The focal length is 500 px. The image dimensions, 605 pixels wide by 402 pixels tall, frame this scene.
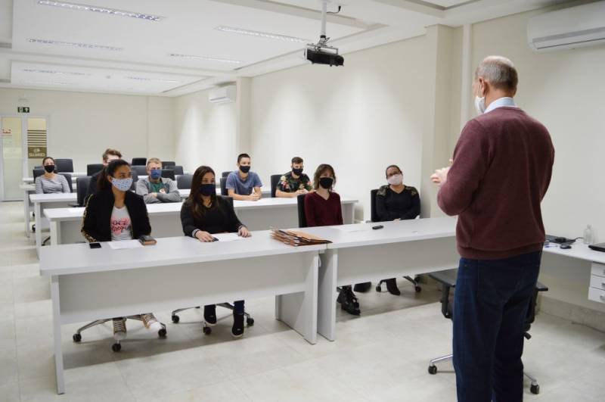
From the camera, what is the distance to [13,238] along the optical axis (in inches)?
300

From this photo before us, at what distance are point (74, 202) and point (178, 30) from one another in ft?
8.49

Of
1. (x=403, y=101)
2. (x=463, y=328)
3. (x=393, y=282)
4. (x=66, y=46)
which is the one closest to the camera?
(x=463, y=328)

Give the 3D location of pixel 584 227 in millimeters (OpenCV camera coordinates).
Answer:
(2476, 233, 4371)

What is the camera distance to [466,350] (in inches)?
74.9

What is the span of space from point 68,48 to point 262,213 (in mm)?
3989

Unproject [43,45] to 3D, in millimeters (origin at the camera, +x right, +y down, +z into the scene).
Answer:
(-3681, -2214, 7066)

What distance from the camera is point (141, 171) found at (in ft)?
31.8

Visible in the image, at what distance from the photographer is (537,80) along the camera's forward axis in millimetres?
4656

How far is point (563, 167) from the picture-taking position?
451 centimetres

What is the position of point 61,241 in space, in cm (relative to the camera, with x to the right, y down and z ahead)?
(-245, 41, 506)

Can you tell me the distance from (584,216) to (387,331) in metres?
2.03

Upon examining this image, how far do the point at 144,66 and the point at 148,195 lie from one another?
12.8 feet

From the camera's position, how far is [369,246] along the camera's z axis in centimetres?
410

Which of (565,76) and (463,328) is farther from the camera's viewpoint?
(565,76)

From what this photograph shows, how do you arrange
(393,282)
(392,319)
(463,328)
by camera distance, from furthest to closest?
(393,282)
(392,319)
(463,328)

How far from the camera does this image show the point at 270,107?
352 inches

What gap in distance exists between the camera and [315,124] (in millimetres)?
7730

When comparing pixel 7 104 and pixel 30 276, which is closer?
pixel 30 276

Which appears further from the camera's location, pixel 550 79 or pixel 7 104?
pixel 7 104

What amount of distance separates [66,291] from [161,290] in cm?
57

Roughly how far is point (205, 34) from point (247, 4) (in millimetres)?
1499

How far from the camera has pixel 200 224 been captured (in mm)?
3895
